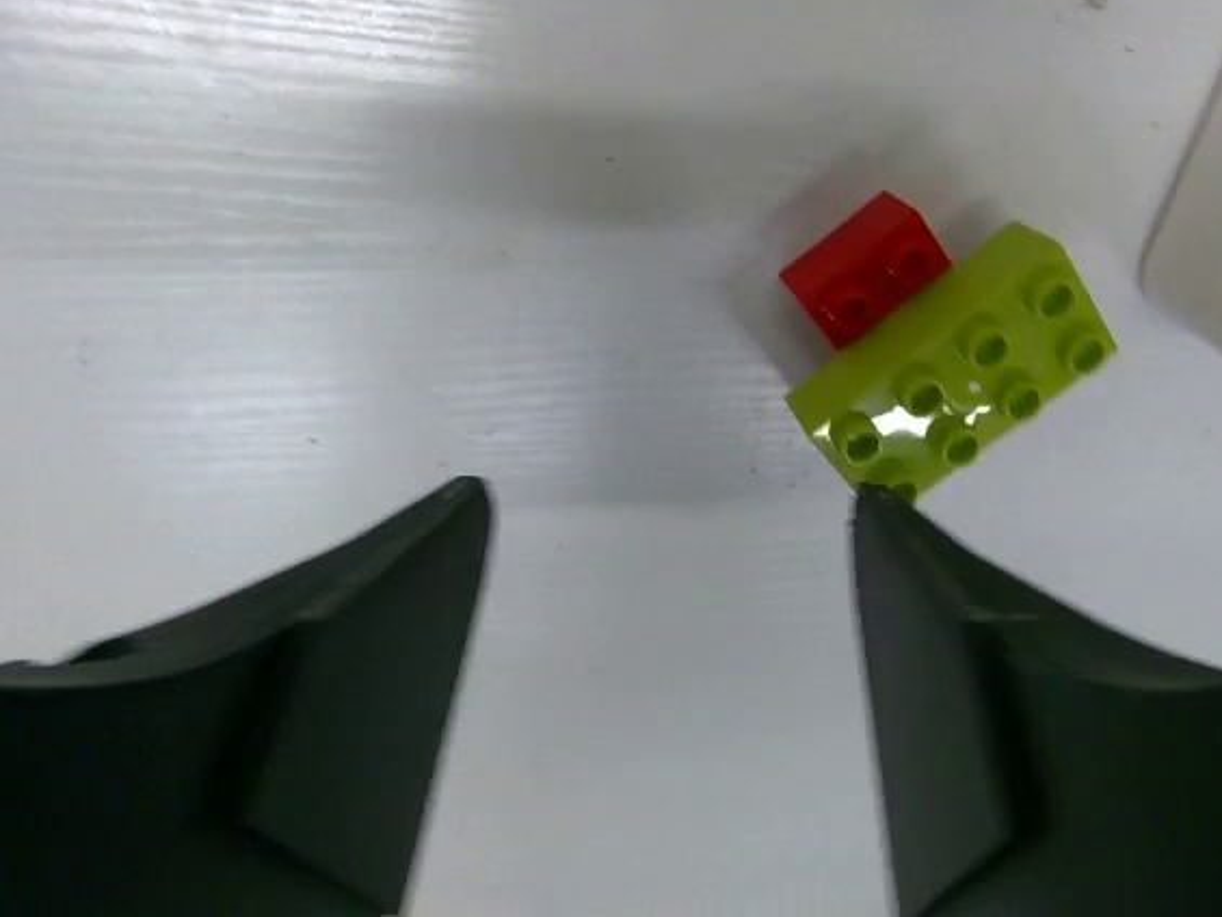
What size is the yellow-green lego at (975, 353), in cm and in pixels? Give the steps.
Real span ≈ 6.1 cm
Opposite edges: (832, 462), (1077, 277)
Span in pixels = √((1077 − 832)² + (462 − 277)²) = 307 px
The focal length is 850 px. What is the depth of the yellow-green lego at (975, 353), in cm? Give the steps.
Depth = focal length × real span ÷ span in pixels = 850 × 6.1 ÷ 307 = 16.9 cm
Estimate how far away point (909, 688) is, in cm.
10.3
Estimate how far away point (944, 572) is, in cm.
9.9
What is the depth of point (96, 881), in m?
0.060
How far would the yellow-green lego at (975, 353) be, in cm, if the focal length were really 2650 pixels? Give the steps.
Depth = focal length × real span ÷ span in pixels = 2650 × 6.1 ÷ 307 = 52.7 cm
